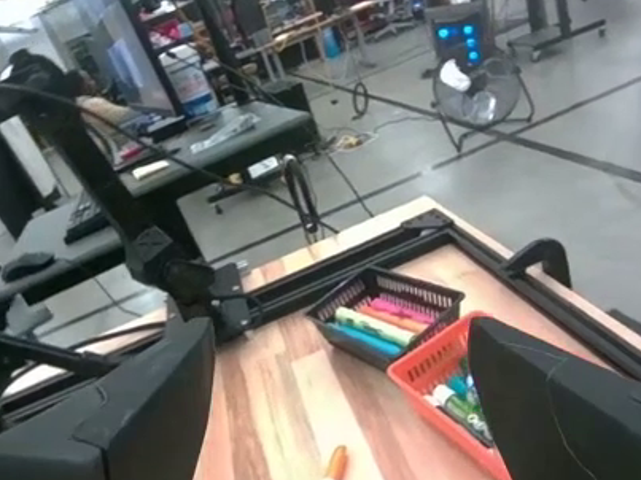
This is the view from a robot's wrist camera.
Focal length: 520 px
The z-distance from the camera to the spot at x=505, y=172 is 2881 millimetres.
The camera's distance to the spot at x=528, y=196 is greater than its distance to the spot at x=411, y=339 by 2030 millimetres.
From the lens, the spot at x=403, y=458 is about 454 millimetres away.
